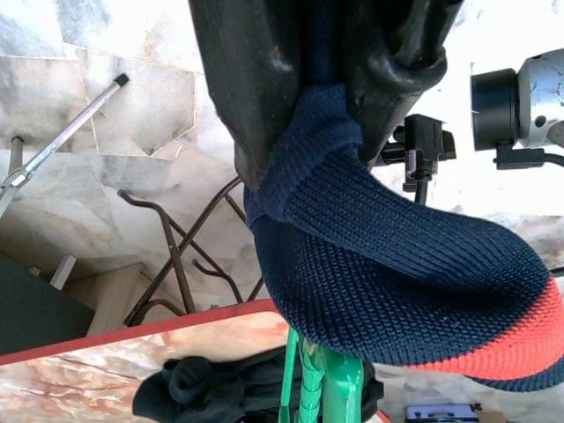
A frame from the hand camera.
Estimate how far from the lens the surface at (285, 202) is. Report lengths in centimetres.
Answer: Maybe 6.2 cm.
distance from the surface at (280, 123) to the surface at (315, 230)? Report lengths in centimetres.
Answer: Looks like 2.0 cm.
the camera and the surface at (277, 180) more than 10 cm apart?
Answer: no
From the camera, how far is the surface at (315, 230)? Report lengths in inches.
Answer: Depth: 2.4 in.
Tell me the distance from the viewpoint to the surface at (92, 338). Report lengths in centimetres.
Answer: Estimated at 54.6 cm.
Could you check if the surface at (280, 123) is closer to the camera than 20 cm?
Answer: yes
